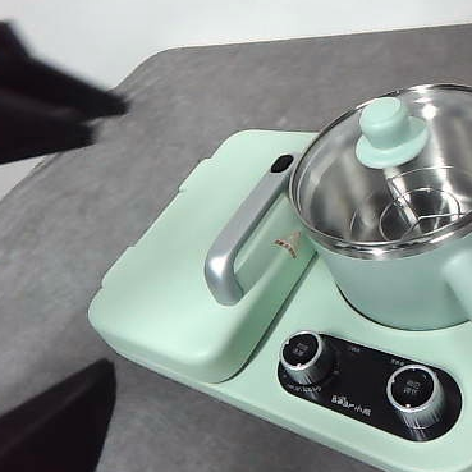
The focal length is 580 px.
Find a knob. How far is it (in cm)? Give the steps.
Position in the image: (413, 386)
Edges: (402, 367), (431, 425)
Apparent size = sqrt((431 - 402)^2 + (425 - 367)^2) = 65 px
Actual size ≈ 3.8 cm
Depth = focal length * actual size / apparent size = 580 * 3.8 / 65 = 33.9 cm
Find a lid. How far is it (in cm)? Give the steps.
Position in the image: (408, 172)
Edges: (381, 97), (436, 246)
Apparent size = sqrt((436 - 381)^2 + (246 - 97)^2) = 159 px
Actual size ≈ 10.1 cm
Depth = focal length * actual size / apparent size = 580 * 10.1 / 159 = 36.8 cm
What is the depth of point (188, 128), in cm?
84.5
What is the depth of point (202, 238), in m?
0.503
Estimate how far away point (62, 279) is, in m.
0.704
